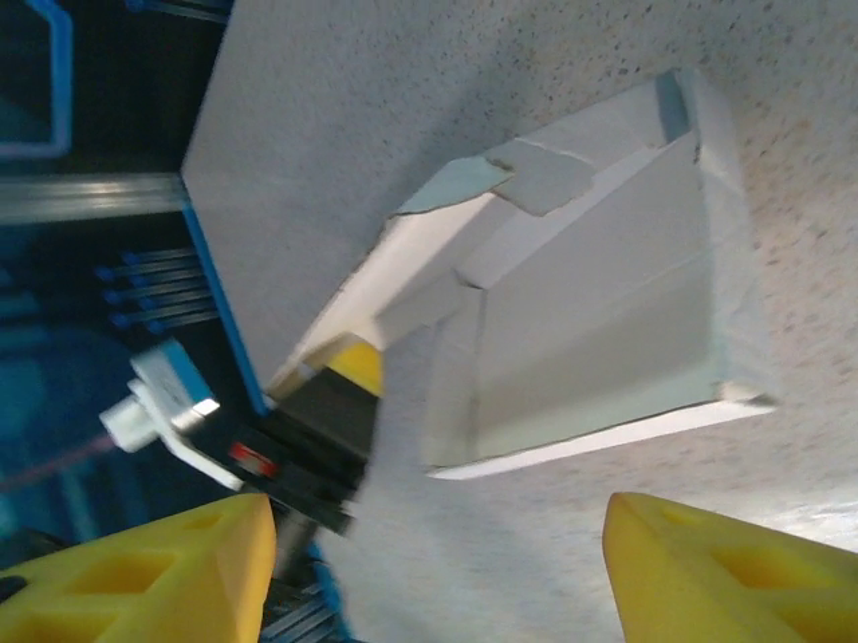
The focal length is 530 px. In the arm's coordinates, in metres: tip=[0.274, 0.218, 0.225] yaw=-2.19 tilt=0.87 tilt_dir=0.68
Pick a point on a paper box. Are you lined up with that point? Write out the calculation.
Paper box: at (567, 237)
Spot straight below the gripper: (804, 320)
Gap right in the picture ≈ -0.109 m
Gap up in the picture ≈ 0.032 m
Picture right, in the arm's axes = (cos(yaw), sin(yaw)) = (cos(-2.19), sin(-2.19)) = (-0.580, -0.814)
Picture up, in the arm's axes = (-sin(yaw), cos(yaw)) = (0.814, -0.580)
Move = gap right * picture right + gap up * picture up = -0.109 * (-0.580, -0.814) + 0.032 * (0.814, -0.580) = (0.089, 0.070) m
New position = tip + move = (0.274, 0.218) + (0.089, 0.070) = (0.363, 0.288) m
Length of the move = sqrt(0.089^2 + 0.070^2) = 0.113 m
Lined up (within 0.02 m)? 0.113 >= 0.02, so no
